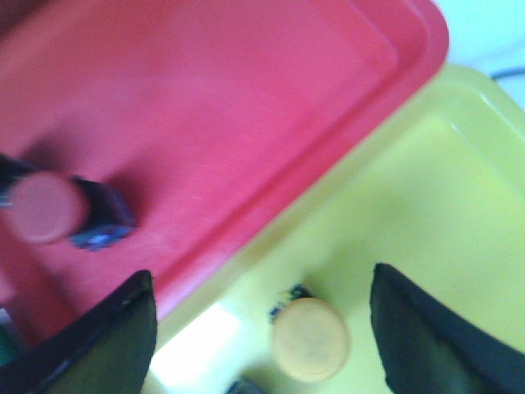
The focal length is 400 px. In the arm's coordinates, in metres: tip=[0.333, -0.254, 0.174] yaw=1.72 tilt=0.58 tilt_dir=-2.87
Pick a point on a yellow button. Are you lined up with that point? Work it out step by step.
Yellow button: at (310, 332)
Going straight down, the gripper lands at: (288, 286)
Gap right in the picture: about 0.012 m
Gap up in the picture: about -0.020 m
Picture right, in the arm's axes = (cos(yaw), sin(yaw)) = (cos(1.72), sin(1.72)) = (-0.149, 0.989)
Picture up, in the arm's axes = (-sin(yaw), cos(yaw)) = (-0.989, -0.149)
Move = gap right * picture right + gap up * picture up = 0.012 * (-0.149, 0.989) + (-0.020) * (-0.989, -0.149) = (0.018, 0.015) m
New position = tip + move = (0.333, -0.254) + (0.018, 0.015) = (0.351, -0.239) m
Distance to move = sqrt(0.018^2 + 0.015^2) = 0.023 m
Lined up (within 0.02 m)? 0.023 >= 0.02, so no
